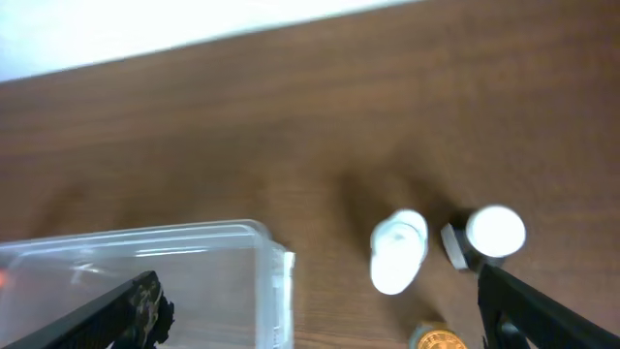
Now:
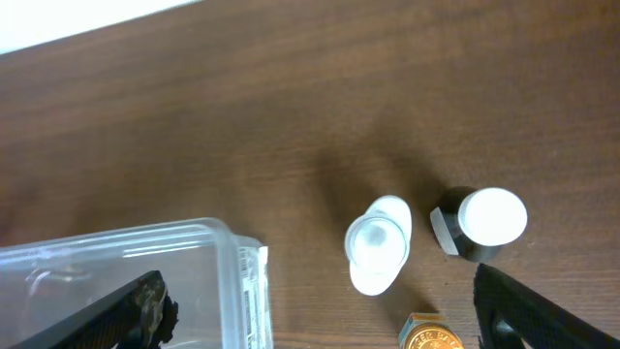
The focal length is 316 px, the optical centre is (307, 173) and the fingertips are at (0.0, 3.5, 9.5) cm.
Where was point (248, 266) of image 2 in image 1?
[275, 266]
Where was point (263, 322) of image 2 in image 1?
[287, 320]
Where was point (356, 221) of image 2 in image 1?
[380, 225]
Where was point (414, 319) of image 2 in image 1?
[423, 324]
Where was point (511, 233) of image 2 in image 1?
[512, 245]
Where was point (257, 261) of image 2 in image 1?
[283, 264]
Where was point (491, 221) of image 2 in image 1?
[496, 233]
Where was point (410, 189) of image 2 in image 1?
[424, 208]
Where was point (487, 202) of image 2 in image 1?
[492, 217]
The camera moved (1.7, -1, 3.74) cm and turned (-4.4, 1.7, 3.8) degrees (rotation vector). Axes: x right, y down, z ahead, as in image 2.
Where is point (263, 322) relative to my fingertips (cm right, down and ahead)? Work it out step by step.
In image 1: (287, 320)
Lens distortion: small
Corrected for the turn = (287, 320) rotated by (4.4, -1.7, -3.8) degrees = (287, 293)
Shift in y = 293 - 322 = -29 px
Pixels from centre = 293 - 173 = 120 px
Depth = (focal length × move down - pixels from centre × move ahead) / shift = (316 × (-1) - 120 × 3.74) / (-29) = (-316 - 448.8) / (-29) = -764.8 / (-29) = 26.4 cm
Right of the camera ≈ -3.6 cm
Down from the camera ≈ 12.6 cm
Offset = (right, down, depth) - fingertips = (-3.6, 12.6, 26.4) - (0.0, 3.5, 9.5) = (-3.6, 9.1, 16.9) cm
Would the fingertips close on that exact spot? no
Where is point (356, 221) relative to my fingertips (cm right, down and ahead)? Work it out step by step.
In image 1: (380, 225)
Lens distortion: small
Corrected for the turn = (380, 225) rotated by (4.4, -1.7, -3.8) degrees = (372, 196)
Shift in y = 196 - 221 = -25 px
Pixels from centre = 196 - 173 = 23 px
Depth = (focal length × move down - pixels from centre × move ahead) / shift = (316 × (-1) - 23 × 3.74) / (-25) = (-316 - 86.02) / (-25) = -402.02 / (-25) = 16.1 cm
Right of the camera = (x - centre x) × depth / focal length = (356 - 307) × 16.1 / 316 = 2.5 cm
Down from the camera = (y - centre y) × depth / focal length = (221 - 173) × 16.1 / 316 = 2.4 cm
Offset = (right, down, depth) - fingertips = (2.5, 2.4, 16.1) - (0.0, 3.5, 9.5) = (2.5, -1.1, 6.6) cm
Would the fingertips close on that exact spot? no
